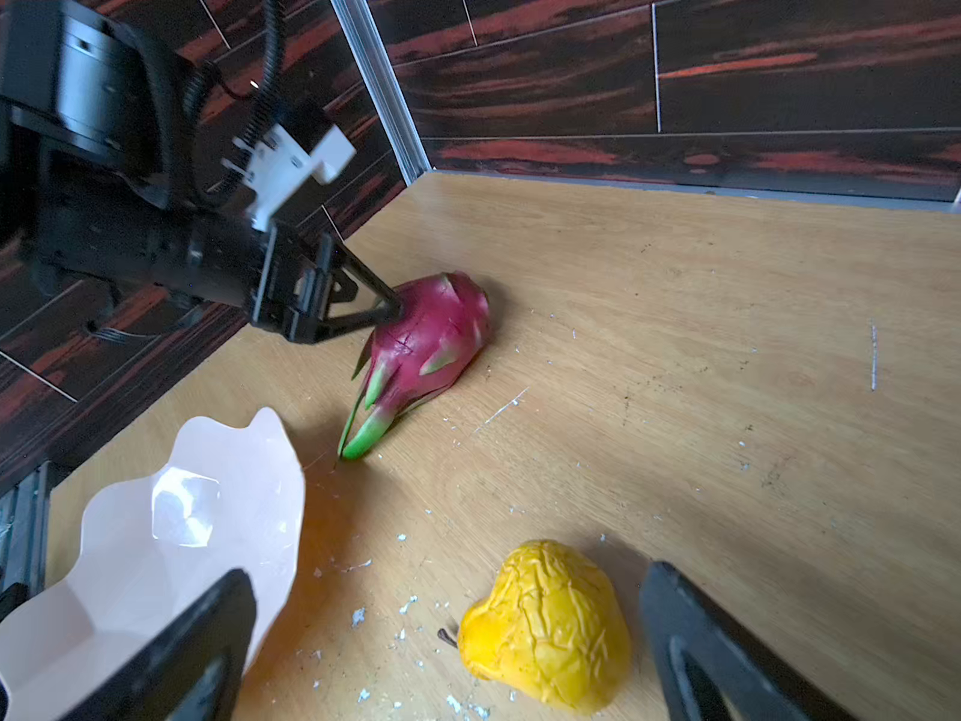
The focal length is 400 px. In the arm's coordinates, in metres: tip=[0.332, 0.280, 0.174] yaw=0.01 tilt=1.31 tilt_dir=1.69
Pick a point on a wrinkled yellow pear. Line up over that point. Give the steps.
Wrinkled yellow pear: pixel (542, 639)
Going straight down, the gripper lands at: (547, 694)
Gap right in the picture: about 0.003 m
Gap up in the picture: about 0.016 m
Picture right, in the arm's axes = (cos(yaw), sin(yaw)) = (cos(0.01), sin(0.01)) = (1.000, 0.010)
Picture up, in the arm's axes = (-sin(yaw), cos(yaw)) = (-0.010, 1.000)
Move = gap right * picture right + gap up * picture up = 0.003 * (1.000, 0.010) + 0.016 * (-0.010, 1.000) = (0.003, 0.016) m
New position = tip + move = (0.332, 0.280) + (0.003, 0.016) = (0.335, 0.296) m
Length of the move = sqrt(0.003^2 + 0.016^2) = 0.016 m
Lined up to begin with (within 0.02 m)? 0.016 < 0.02, so yes
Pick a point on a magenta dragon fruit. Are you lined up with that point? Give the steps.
Magenta dragon fruit: pixel (418, 351)
Going straight down, the gripper lands at: (547, 694)
Gap right in the picture: about -0.063 m
Gap up in the picture: about 0.210 m
Picture right, in the arm's axes = (cos(yaw), sin(yaw)) = (cos(0.01), sin(0.01)) = (1.000, 0.010)
Picture up, in the arm's axes = (-sin(yaw), cos(yaw)) = (-0.010, 1.000)
Move = gap right * picture right + gap up * picture up = -0.063 * (1.000, 0.010) + 0.210 * (-0.010, 1.000) = (-0.065, 0.209) m
New position = tip + move = (0.332, 0.280) + (-0.065, 0.209) = (0.267, 0.489) m
Length of the move = sqrt((-0.065)^2 + 0.209^2) = 0.219 m
Lined up (within 0.02 m)? 0.219 >= 0.02, so no
